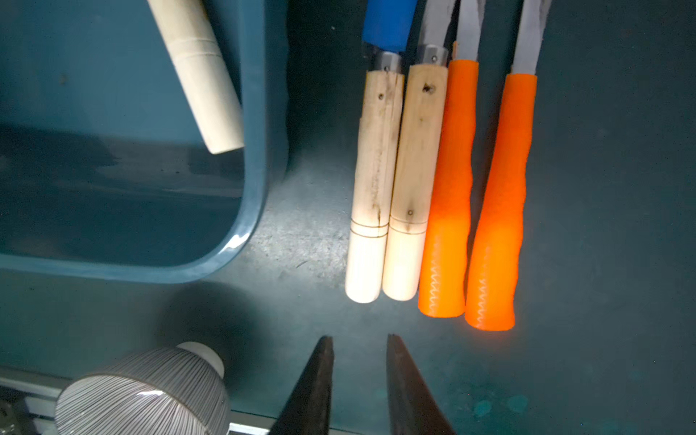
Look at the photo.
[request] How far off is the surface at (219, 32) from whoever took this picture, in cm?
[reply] I'd estimate 13.5 cm.
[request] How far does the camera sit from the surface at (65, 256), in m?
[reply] Looks like 0.109 m.
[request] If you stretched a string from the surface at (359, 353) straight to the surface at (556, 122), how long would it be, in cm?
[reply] It's about 20.1 cm.
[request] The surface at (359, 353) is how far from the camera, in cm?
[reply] Looks like 20.0 cm.
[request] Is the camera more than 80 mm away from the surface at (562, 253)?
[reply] Yes.
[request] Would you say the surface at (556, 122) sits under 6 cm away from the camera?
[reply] No.
